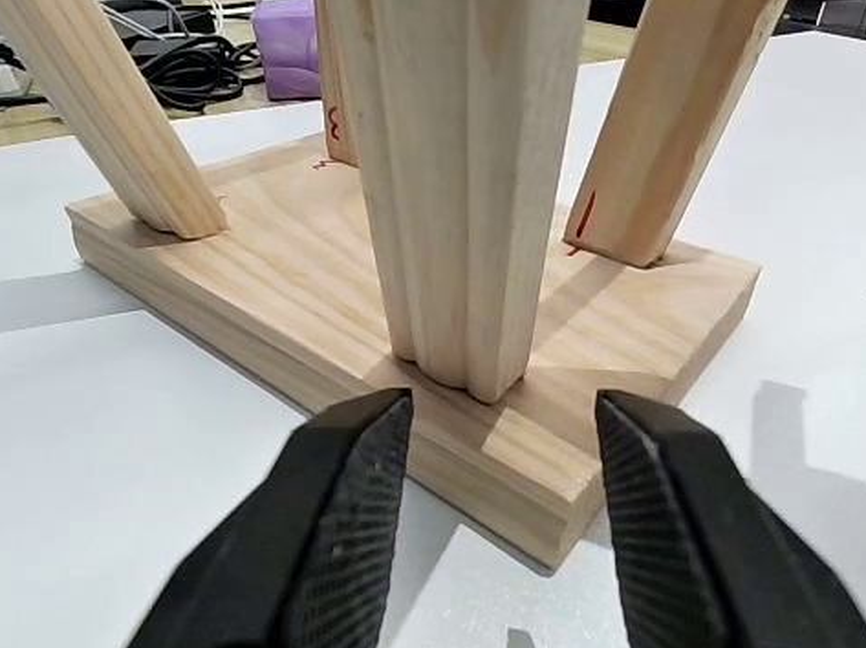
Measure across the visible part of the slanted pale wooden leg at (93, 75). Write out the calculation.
Actual span ≈ 2.8 cm
Edge pixels: (53, 102), (127, 54)
Span in pixels = √((127 − 53)² + (102 − 54)²) = 88 px
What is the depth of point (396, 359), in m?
0.158
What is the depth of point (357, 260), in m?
0.202
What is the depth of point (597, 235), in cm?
22.2
